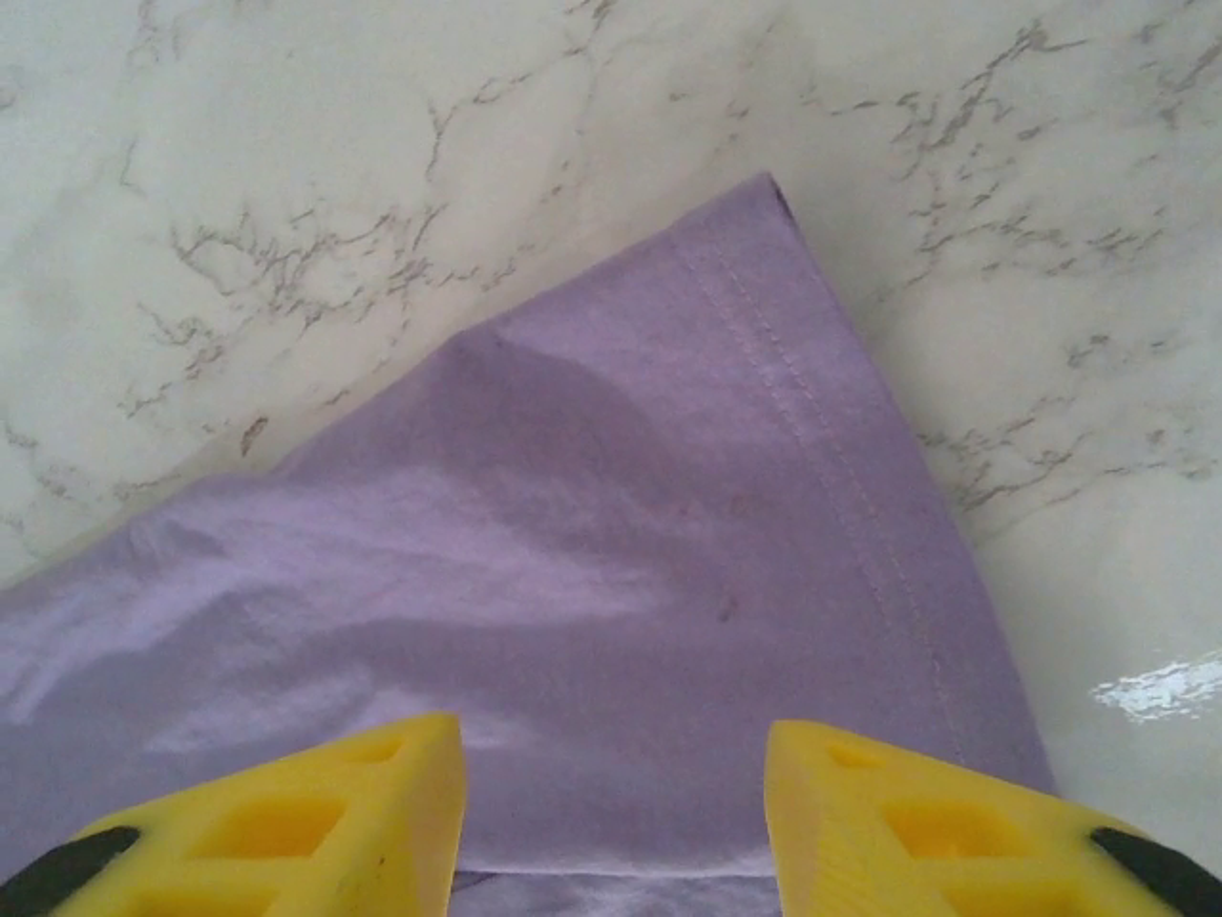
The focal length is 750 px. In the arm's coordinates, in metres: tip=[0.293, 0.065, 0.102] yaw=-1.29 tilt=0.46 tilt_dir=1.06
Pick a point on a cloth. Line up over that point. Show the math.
Cloth: at (638, 526)
Spot straight below the gripper: (742, 578)
Error right in the image ≈ -0.025 m
Error up in the image ≈ 0.010 m
Image right, in the arm's axes = (cos(yaw), sin(yaw)) = (cos(-1.29), sin(-1.29)) = (0.277, -0.961)
Image up, in the arm's axes = (-sin(yaw), cos(yaw)) = (0.961, 0.277)
Move = error right × image right + error up × image up = -0.025 × (0.277, -0.961) + 0.010 × (0.961, 0.277) = (0.003, 0.027) m
Target = tip + move = (0.293, 0.065) + (0.003, 0.027) = (0.296, 0.092) m
Distance to move = √(0.003² + 0.027²) = 0.027 m
Lined up before the move (within 0.02 m)? 0.027 ≥ 0.02, so no
